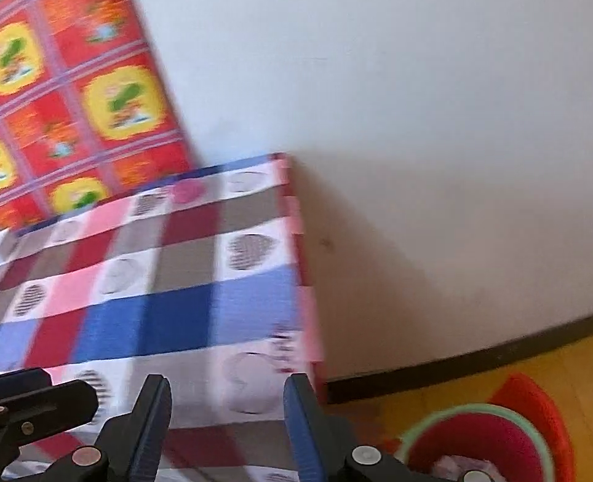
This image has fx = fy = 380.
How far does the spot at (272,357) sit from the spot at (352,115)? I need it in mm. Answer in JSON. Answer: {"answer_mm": 405}
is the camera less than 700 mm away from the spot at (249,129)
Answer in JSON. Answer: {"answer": true}
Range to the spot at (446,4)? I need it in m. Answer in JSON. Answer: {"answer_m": 0.448}
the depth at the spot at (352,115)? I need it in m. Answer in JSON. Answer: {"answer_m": 0.550}
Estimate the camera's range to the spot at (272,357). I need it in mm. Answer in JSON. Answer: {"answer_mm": 270}
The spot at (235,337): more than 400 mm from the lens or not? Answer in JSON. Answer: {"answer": false}
